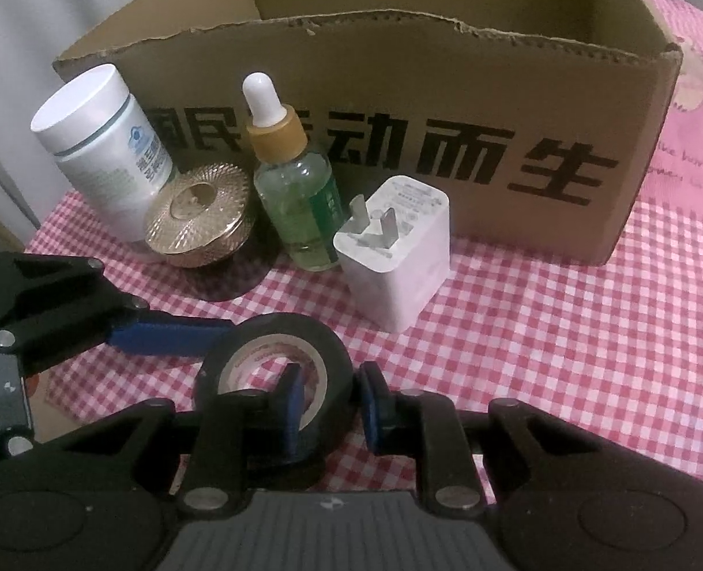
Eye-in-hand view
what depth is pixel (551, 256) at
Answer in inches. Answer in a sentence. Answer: The depth is 7.4in.
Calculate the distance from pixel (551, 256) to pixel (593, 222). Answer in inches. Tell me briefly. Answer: Approximately 1.3in.
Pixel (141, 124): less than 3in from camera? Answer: nope
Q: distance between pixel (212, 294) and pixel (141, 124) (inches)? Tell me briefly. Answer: roughly 3.7in
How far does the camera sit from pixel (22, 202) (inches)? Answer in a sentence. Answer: The camera is 34.5in from pixel (22, 202).
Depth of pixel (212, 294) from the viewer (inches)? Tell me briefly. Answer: About 8.2in.
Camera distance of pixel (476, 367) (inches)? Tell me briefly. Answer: Depth: 6.6in.
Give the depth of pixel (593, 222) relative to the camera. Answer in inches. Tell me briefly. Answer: About 6.3in from the camera.
